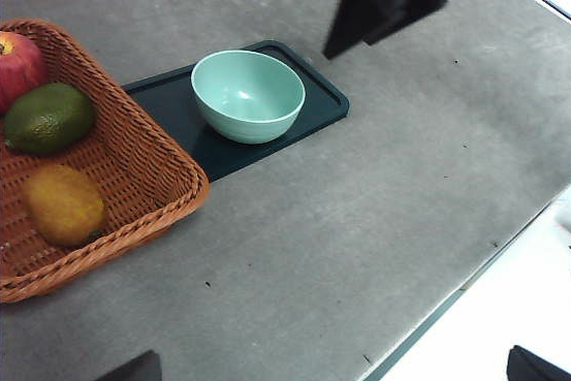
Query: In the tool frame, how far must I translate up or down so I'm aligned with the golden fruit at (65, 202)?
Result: down by 2.5 centimetres
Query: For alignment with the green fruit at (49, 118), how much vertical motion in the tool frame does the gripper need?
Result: up by 3.3 centimetres
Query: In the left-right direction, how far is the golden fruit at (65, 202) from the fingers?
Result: left by 21.4 centimetres
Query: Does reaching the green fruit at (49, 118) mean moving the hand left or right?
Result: left
